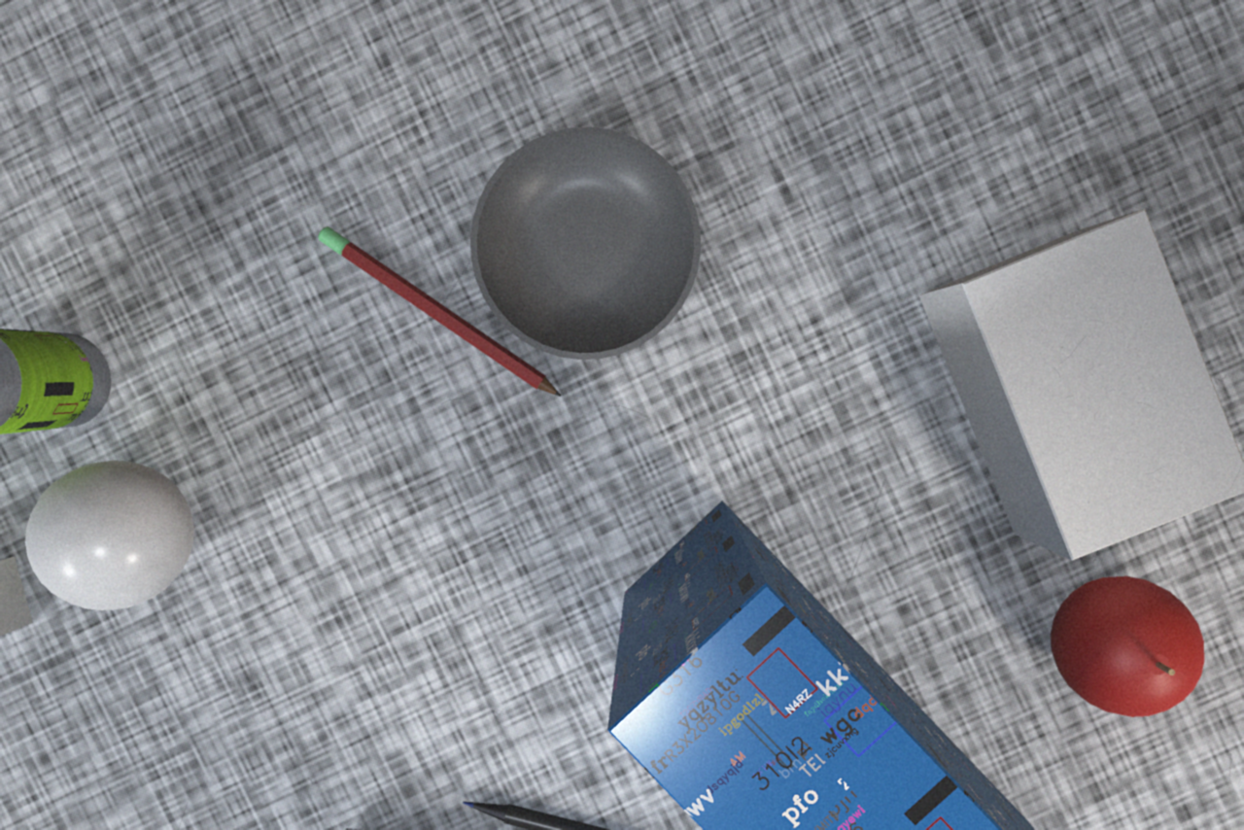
[request] the camera and the pencil at (x=435, y=310) less than 210 mm apart?
(A) Yes
(B) No
[reply] B
[request] Is the distance from the camera to the box at (x=1087, y=388) smaller than the distance from the camera to the bowl at (x=585, y=243)?
(A) No
(B) Yes
[reply] B
[request] Guess how far the ball at (x=110, y=535) is from the lens.
(A) 668 mm
(B) 401 mm
[reply] B
